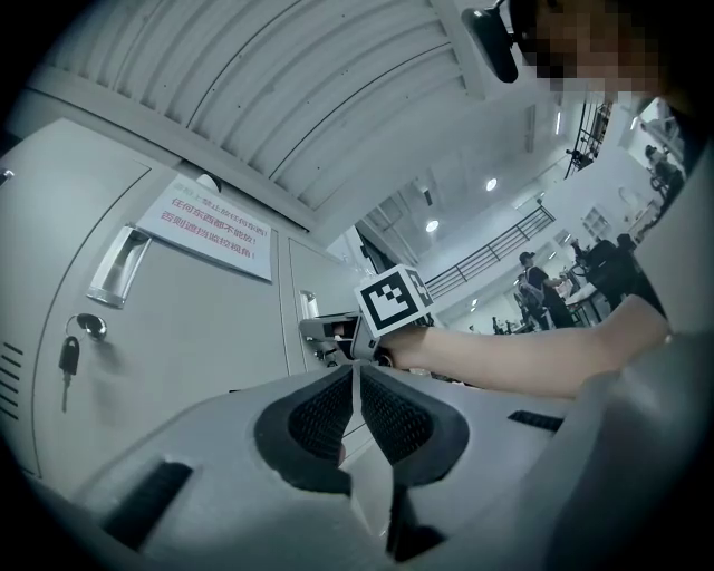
How distant is pixel (331, 215) from the sign at (206, 226)?
Options: 207.8 centimetres | 120.9 centimetres | 70.3 centimetres
120.9 centimetres
Pixel (331, 215) is how far from the camera?
Options: 79.0 centimetres | 132.0 centimetres
132.0 centimetres
Range to the sign at (206, 226)?
Options: 82.6 centimetres | 40.9 centimetres | 20.3 centimetres | 10.1 centimetres
20.3 centimetres
I need to know: is pixel (434, 259) nearer the camera than pixel (203, 329) is?
Options: Yes | No
No
